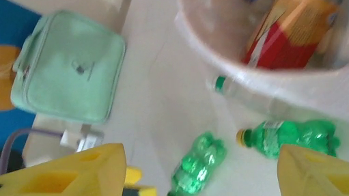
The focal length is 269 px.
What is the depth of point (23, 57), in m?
0.605
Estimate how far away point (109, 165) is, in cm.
7.9
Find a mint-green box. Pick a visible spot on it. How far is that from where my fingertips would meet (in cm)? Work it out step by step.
Where the fingertips would meet: pixel (202, 156), depth ≈ 9.4 cm
Mint-green box: pixel (69, 67), depth ≈ 65.5 cm
Ahead = object depth - fingertip depth = 65.5 - 9.4 = 56.1 cm
Right of the fingertips ≈ -31.5 cm
Down from the fingertips ≈ -1.8 cm
Total distance = √(ahead² + right² + down²) = √(56.1² + (-31.5)² + (-1.8)²) = 64.4 cm
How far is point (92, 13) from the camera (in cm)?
84.6
